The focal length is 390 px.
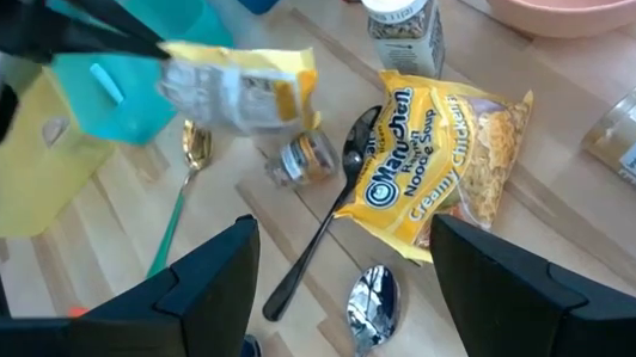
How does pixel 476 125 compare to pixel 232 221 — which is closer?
pixel 476 125

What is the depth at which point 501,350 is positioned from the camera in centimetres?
7.6

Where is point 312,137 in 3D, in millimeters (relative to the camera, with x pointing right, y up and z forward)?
(-5, 34, 323)

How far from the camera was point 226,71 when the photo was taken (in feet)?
0.786

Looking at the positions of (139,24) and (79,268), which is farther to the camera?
(79,268)

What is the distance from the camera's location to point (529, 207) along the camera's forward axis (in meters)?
0.282

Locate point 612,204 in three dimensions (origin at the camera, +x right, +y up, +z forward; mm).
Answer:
(200, -18, 262)

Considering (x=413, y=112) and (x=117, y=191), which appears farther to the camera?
(x=117, y=191)

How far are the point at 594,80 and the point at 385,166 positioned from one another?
17.2cm

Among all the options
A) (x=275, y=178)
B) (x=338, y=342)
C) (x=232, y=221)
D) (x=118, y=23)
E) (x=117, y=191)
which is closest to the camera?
(x=118, y=23)

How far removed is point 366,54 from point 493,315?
1.074 ft

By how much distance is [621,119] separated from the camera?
8.99 inches

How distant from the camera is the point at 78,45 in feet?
0.721

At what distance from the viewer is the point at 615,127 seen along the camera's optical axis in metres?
0.231

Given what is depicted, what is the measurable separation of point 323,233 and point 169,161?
20.6 cm

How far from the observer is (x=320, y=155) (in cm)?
32.2

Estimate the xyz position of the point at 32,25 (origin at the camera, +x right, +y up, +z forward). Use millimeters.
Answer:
(-150, 80, 201)

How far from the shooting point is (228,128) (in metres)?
0.279

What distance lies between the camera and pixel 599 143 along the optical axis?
0.792ft

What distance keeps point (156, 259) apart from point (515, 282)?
394mm

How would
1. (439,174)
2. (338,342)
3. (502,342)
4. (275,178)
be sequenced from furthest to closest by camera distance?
(275,178) → (338,342) → (439,174) → (502,342)

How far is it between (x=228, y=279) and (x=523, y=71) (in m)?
0.313

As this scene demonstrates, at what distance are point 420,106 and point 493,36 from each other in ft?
0.385
